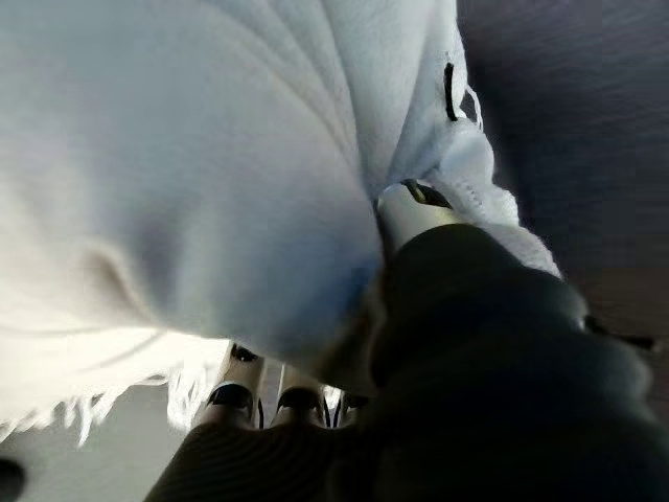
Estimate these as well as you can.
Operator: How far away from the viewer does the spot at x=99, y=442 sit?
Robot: 32.6 centimetres.
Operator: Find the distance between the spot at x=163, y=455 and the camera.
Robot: 35.7 centimetres.
